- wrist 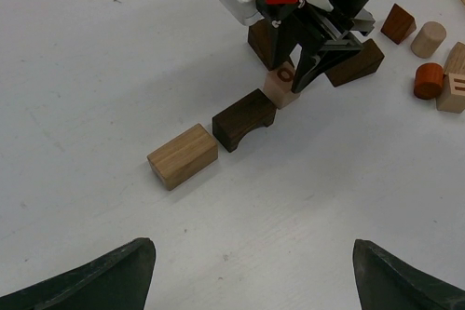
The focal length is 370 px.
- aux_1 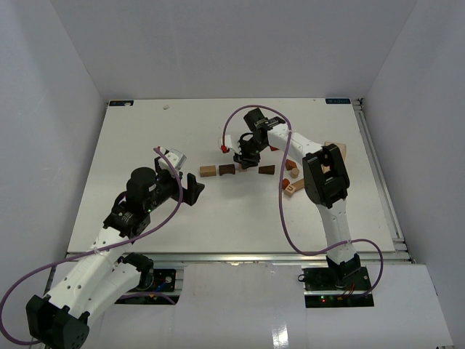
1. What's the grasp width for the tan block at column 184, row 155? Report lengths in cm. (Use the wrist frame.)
3.8
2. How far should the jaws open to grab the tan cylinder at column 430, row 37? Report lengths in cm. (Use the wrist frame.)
2.9
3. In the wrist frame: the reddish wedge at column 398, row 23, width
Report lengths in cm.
3.5
